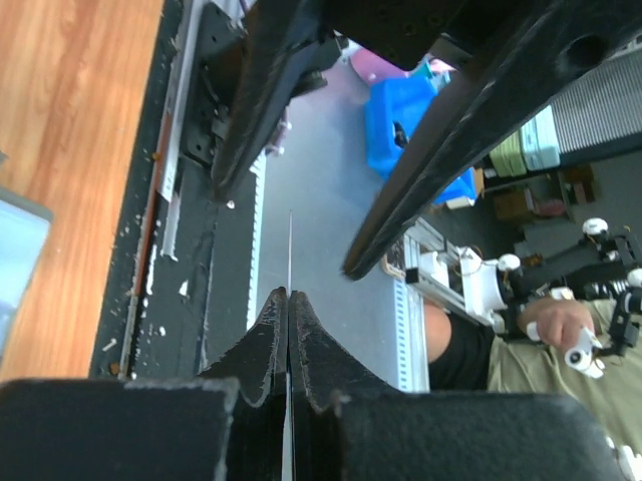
Question: Which sits closer to the camera, point 256,113 or point 364,31, in this frame?
Answer: Point 256,113 sits closer.

Question: Which is farther away in this picture, point 533,194 or point 352,138?
Answer: Point 533,194 is the farther one.

Question: Would point 59,132 be farther from the viewpoint than point 303,349?
Answer: Yes

